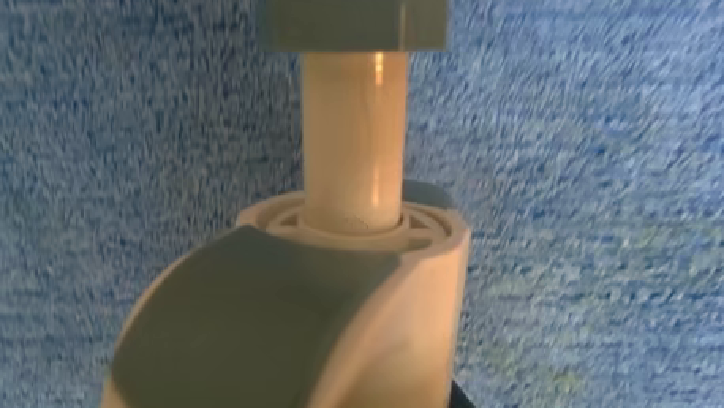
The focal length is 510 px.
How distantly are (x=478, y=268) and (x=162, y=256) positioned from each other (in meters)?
0.08

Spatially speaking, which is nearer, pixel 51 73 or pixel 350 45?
pixel 350 45

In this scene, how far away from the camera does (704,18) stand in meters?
0.11

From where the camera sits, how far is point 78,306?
5.25 inches

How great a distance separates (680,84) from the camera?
0.11m

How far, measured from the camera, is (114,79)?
0.11 m

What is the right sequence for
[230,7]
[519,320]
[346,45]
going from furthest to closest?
[519,320] > [230,7] > [346,45]

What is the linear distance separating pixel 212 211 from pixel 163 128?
2.2cm

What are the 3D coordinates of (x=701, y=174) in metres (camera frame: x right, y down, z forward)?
(0.077, -0.007, 0.120)

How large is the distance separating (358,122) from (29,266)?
10.7cm

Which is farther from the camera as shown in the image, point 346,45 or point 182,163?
point 182,163

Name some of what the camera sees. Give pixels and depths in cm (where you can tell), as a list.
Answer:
- blue cloth (658, 163): 12.0 cm
- cream pipette (309, 339)

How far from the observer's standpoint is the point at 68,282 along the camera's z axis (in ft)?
0.43

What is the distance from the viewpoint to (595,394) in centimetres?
13.9

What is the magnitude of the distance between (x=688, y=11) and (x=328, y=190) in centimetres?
8.7

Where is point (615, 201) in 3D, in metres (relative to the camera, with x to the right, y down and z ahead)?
(0.059, 0.000, 0.123)

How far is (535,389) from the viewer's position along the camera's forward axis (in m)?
0.14

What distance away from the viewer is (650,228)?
0.12m
